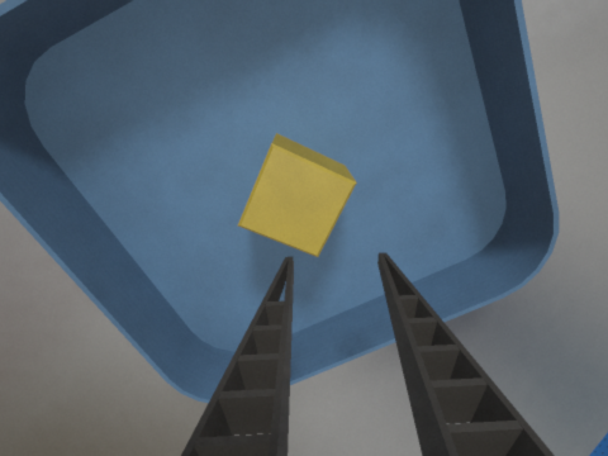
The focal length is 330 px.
proximity winner the block at <297, 196> vs the tray at <193, 127>	The block
camera range to the spot at <109, 46>	16.4 centimetres
the spot at <607, 82> distance to camera	17.5 centimetres
